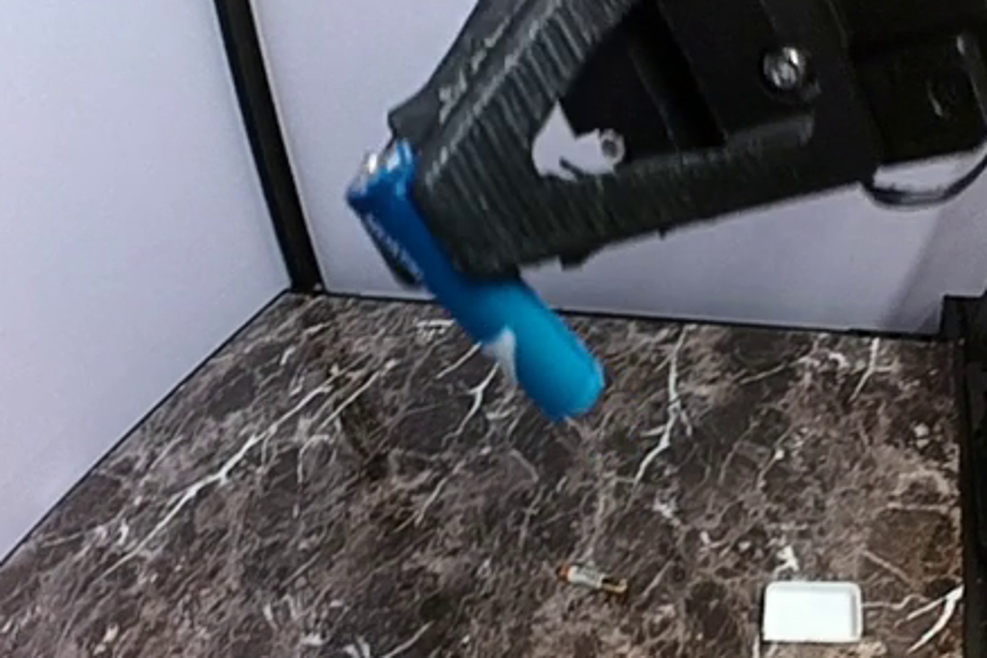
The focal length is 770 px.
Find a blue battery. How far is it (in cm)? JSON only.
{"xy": [503, 314], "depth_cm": 9.4}
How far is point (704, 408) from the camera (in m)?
0.59
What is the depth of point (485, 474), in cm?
55.3
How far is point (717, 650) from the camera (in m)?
0.40
